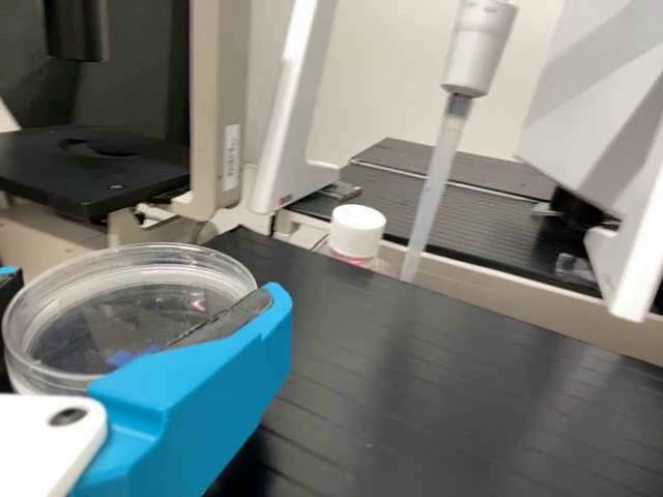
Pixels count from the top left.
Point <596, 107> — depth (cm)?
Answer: Around 42.7 centimeters.
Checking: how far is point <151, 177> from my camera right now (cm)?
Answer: Around 37.2 centimeters.
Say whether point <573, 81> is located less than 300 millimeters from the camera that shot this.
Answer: No.
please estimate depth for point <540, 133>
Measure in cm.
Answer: Around 54.1 centimeters.
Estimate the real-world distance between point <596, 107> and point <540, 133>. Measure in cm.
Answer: Around 11.4 centimeters.
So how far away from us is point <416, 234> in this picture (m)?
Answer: Around 0.357 meters.
